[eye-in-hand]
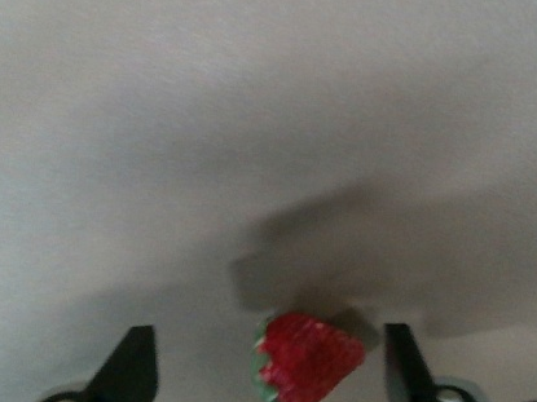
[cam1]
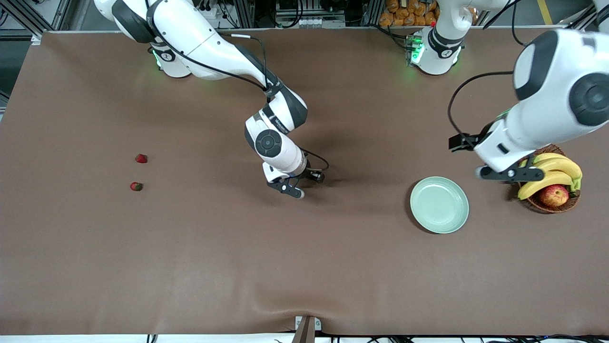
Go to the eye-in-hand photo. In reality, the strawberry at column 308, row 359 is 32 millimetres wide.
